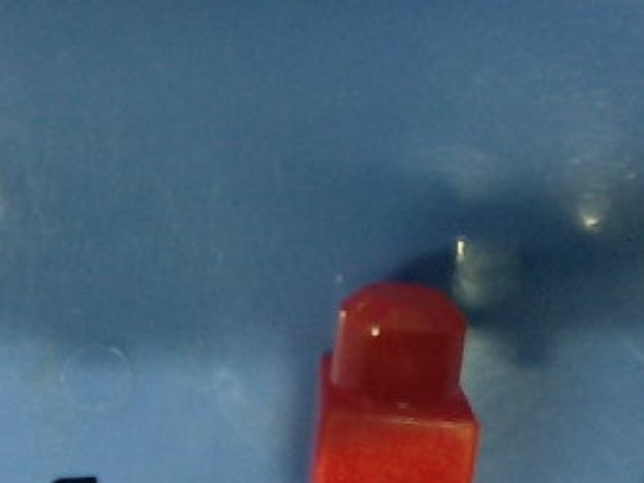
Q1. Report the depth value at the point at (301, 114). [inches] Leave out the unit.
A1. 8.3

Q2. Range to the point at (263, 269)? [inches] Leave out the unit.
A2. 8.7

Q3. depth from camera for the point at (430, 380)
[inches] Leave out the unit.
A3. 7.3

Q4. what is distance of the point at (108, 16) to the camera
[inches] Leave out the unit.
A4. 8.1

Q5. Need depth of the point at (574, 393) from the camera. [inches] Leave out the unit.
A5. 9.0

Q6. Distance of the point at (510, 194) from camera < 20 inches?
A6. yep

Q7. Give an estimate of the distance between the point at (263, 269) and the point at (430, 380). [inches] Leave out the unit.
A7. 2.2

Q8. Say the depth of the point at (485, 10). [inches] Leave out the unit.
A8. 8.2

